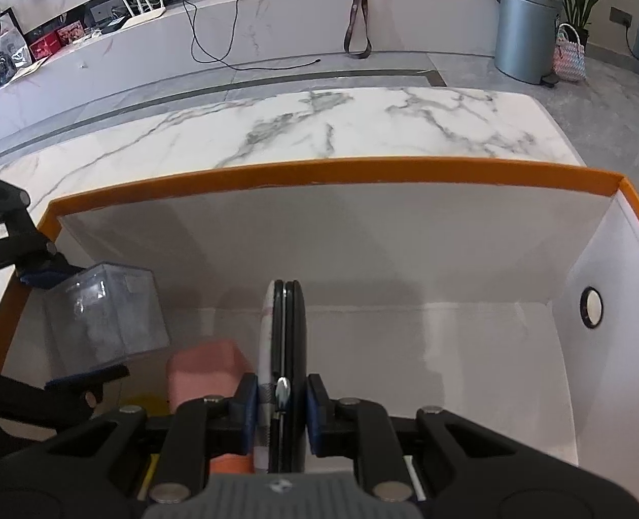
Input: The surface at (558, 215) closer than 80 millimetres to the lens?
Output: no
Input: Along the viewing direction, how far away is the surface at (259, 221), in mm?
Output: It's about 172 millimetres away.
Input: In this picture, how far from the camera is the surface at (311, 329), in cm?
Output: I'd say 22.7 centimetres.
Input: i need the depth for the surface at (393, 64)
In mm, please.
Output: Around 1321 millimetres.
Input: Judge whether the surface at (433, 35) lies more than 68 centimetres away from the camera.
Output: yes
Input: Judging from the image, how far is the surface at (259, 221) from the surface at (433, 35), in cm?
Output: ~155.3 centimetres
